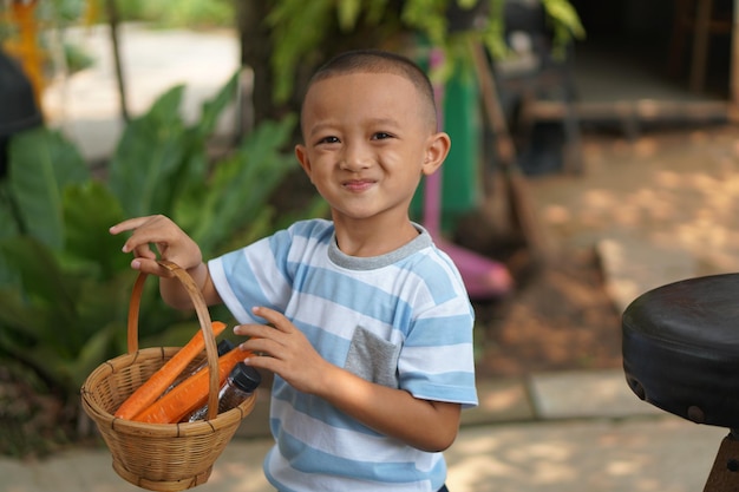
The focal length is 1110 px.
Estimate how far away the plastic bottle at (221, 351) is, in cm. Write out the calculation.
Endpoints: (165, 391), (233, 346)
True span ≈ 15.5 cm
Span in the image = sqrt((233 - 165)^2 + (391 - 346)^2) = 82 px
Distance from the camera = focal length * true span / span in the image = 1110 * 15.5 / 82 = 209.8 cm
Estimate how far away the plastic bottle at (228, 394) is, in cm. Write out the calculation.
Endpoints: (244, 363), (191, 422)
True span ≈ 14.4 cm
Span in the image = sqrt((244 - 191)^2 + (422 - 363)^2) = 79 px
Distance from the camera = focal length * true span / span in the image = 1110 * 14.4 / 79 = 202.3 cm
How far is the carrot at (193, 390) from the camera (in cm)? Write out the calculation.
Endpoints: (154, 424), (248, 351)
True span ≈ 21.5 cm
Span in the image = sqrt((248 - 154)^2 + (424 - 351)^2) = 119 px
Distance from the camera = focal length * true span / span in the image = 1110 * 21.5 / 119 = 200.5 cm
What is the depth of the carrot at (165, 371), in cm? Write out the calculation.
Endpoints: (121, 418), (222, 322)
True span ≈ 25.8 cm
Span in the image = sqrt((222 - 121)^2 + (418 - 322)^2) = 139 px
Distance from the camera = focal length * true span / span in the image = 1110 * 25.8 / 139 = 206.0 cm
